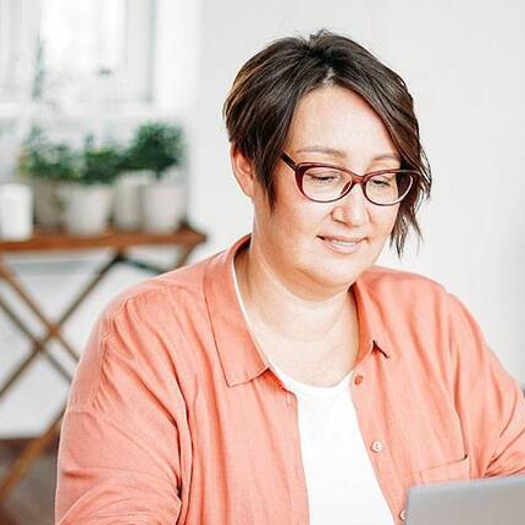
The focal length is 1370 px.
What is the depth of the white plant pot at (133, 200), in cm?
423.0
